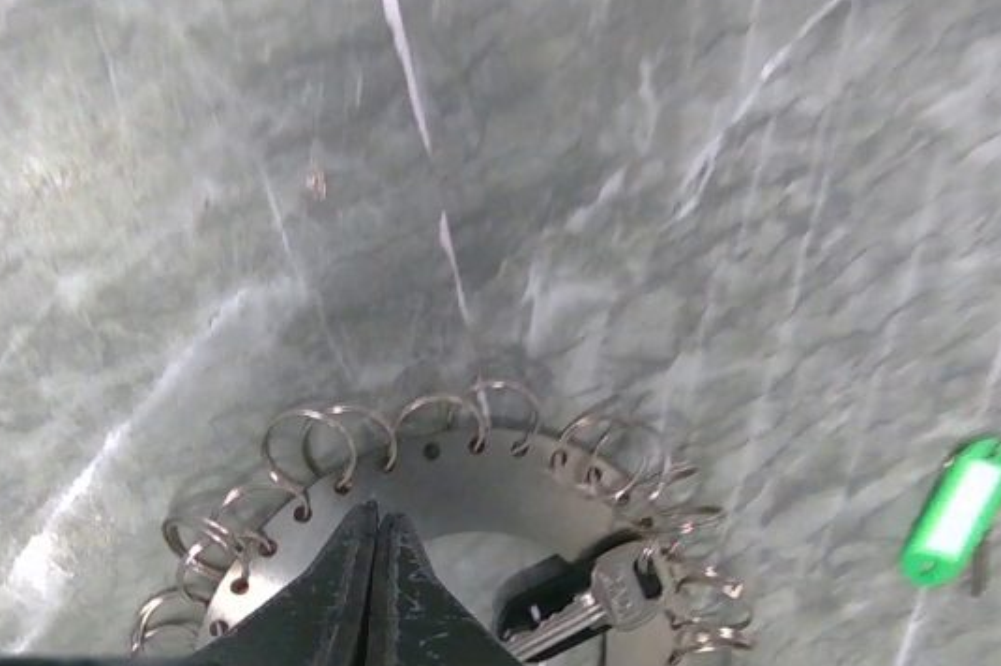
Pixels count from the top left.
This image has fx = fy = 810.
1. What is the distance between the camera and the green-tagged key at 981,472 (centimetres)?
The green-tagged key at 981,472 appears at a camera distance of 23.5 centimetres.
